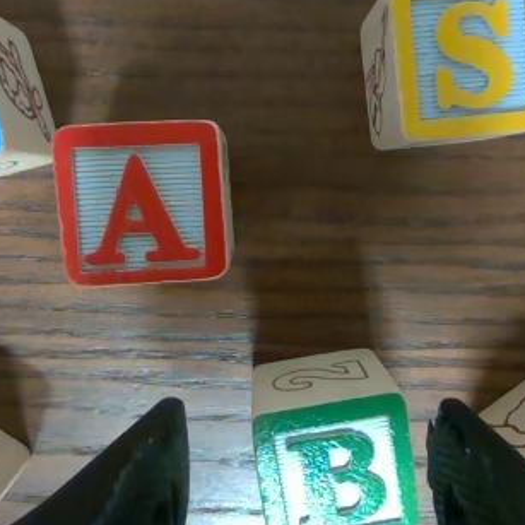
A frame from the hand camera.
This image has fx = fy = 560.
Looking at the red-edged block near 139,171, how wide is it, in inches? 1.2 inches
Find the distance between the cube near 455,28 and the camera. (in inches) 4.0 inches
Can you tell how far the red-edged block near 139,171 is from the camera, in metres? 0.098 metres
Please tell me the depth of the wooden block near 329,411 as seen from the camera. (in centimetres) 10.6 centimetres
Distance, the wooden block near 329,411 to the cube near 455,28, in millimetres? 75 millimetres
